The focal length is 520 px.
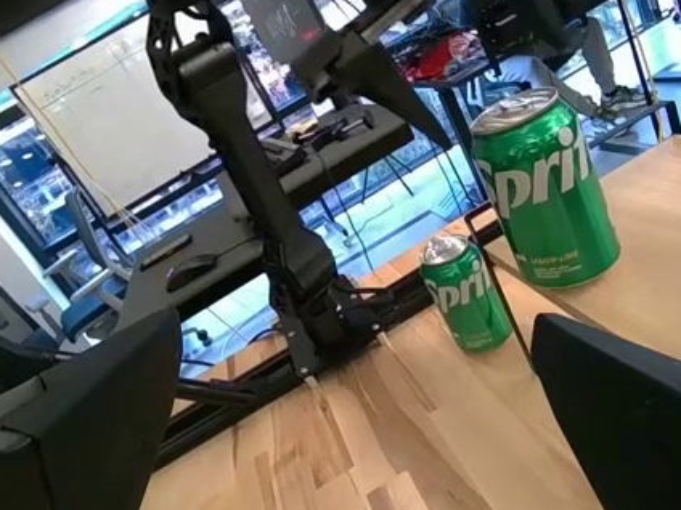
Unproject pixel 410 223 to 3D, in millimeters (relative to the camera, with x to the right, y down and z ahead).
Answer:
(403, -185, 3059)

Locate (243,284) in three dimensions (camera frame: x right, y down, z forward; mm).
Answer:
(-197, 59, 1046)

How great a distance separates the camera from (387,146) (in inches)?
42.14

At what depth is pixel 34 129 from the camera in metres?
3.166

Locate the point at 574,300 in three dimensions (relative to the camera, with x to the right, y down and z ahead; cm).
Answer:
(15.0, 2.9, 34.2)

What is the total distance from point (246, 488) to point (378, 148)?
711 millimetres

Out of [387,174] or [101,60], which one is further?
[387,174]

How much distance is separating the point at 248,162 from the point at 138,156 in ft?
9.631

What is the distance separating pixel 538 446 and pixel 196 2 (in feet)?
1.599

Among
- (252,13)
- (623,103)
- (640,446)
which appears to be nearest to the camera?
(640,446)

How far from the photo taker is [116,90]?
305.6 centimetres

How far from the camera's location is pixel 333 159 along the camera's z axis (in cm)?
106.3

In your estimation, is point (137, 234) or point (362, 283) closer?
point (362, 283)

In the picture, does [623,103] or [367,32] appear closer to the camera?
[367,32]

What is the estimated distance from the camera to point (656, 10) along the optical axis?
3470 mm

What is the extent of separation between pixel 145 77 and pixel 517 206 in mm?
3227

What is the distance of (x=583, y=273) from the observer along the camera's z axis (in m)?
0.341

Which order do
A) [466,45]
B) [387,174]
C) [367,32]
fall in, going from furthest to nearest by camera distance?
[387,174], [466,45], [367,32]

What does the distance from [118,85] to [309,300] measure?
9.644 ft

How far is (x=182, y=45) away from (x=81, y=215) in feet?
8.892

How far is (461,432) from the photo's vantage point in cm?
49.1

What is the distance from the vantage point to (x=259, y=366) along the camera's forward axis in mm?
738

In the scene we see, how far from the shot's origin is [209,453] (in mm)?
650
